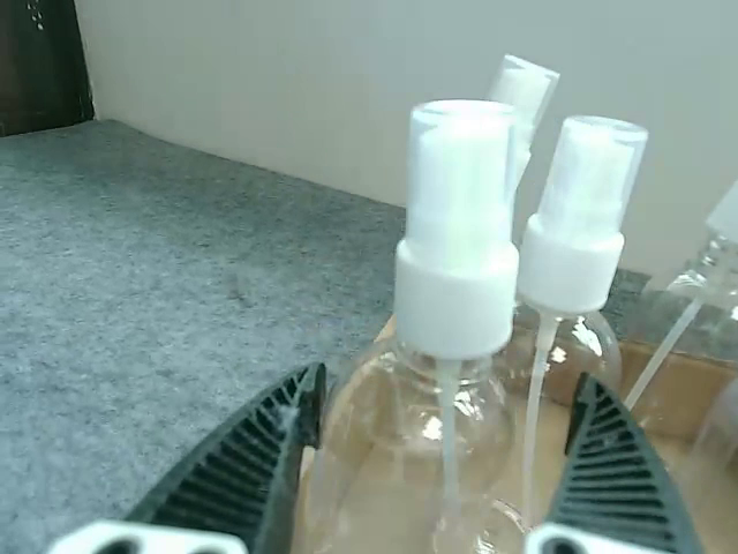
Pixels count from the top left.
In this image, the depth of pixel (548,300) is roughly 12 centimeters.
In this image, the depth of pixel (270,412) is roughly 11 centimeters.
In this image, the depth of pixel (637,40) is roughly 32 centimeters.
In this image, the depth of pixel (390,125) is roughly 43 centimeters.
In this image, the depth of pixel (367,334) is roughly 28 centimeters.
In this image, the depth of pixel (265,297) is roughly 31 centimeters.
